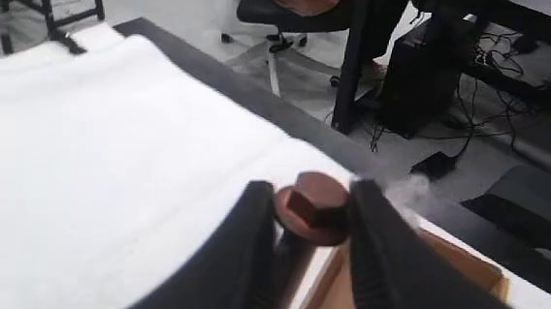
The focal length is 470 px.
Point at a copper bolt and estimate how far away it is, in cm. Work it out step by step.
Location: (310, 208)
Opposite edges: (311, 171), (311, 243)
Size in the image = 243 - 171 = 72 px
Real size ~ 1.7 cm
Depth = focal length * real size / size in the image = 470 * 1.7 / 72 = 11.1 cm
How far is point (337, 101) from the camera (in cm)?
162.6
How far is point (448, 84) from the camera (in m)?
1.801
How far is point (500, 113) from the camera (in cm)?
186.4
